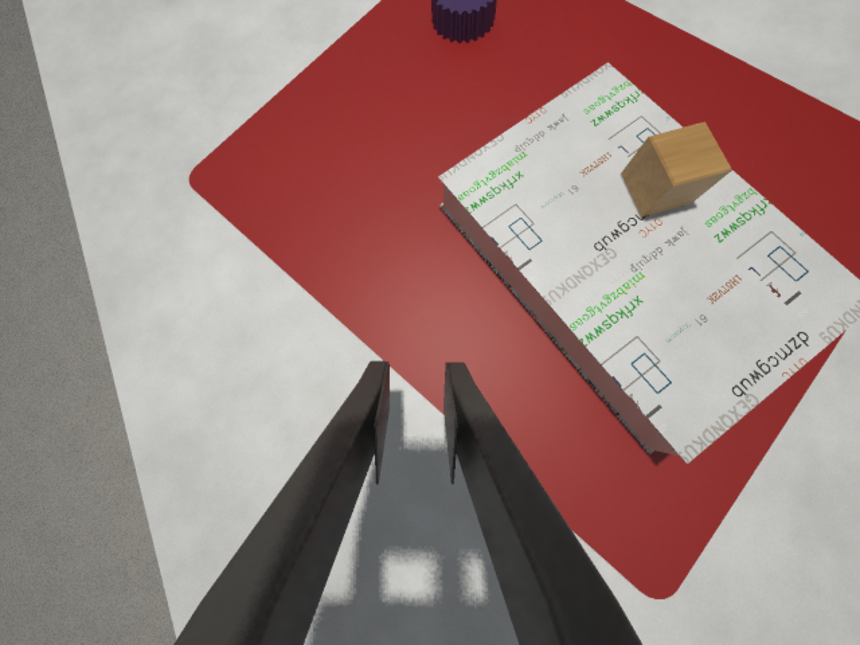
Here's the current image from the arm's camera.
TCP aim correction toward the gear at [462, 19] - 3.2 cm to the right, 18.7 cm up
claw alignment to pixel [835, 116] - 26.7 cm to the right, 12.1 cm up
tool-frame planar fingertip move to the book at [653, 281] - 11.7 cm to the right, 3.4 cm up
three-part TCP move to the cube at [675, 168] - 11.6 cm to the right, 8.5 cm up, 4.0 cm forward
